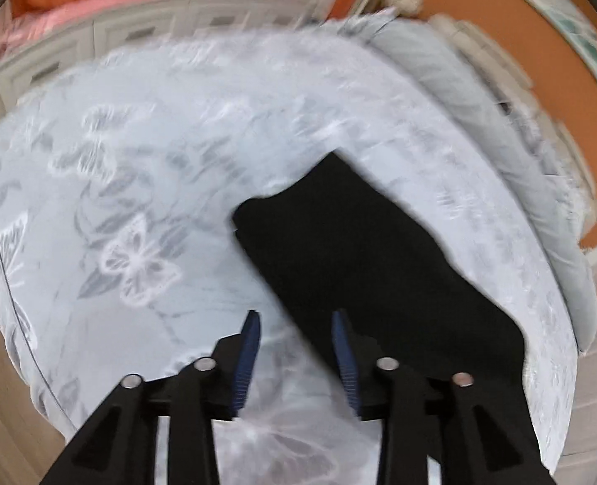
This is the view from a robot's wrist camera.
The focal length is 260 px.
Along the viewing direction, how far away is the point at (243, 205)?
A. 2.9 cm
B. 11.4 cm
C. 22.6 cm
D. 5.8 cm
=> C
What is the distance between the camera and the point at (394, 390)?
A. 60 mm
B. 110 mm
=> A
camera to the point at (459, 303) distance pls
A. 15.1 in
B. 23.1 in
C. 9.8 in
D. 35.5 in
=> C
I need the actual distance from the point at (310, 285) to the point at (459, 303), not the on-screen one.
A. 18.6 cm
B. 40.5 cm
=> A
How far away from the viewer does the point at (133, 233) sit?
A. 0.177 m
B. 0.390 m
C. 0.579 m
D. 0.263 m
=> A
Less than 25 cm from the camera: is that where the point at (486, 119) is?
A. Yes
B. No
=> B
